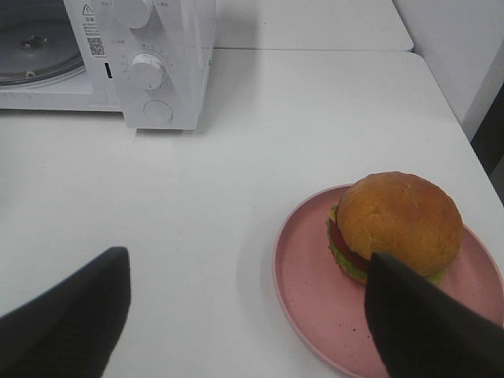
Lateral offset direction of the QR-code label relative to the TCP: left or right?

Left for the QR-code label.

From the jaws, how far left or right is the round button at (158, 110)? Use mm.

111mm to the left, more or less.

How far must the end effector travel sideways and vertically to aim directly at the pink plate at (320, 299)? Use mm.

Translate 66mm to the right and 161mm down.

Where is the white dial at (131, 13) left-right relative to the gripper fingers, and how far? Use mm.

Roughly 113mm to the left.

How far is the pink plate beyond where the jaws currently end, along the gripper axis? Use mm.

Roughly 191mm.

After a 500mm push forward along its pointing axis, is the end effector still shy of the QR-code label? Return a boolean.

False

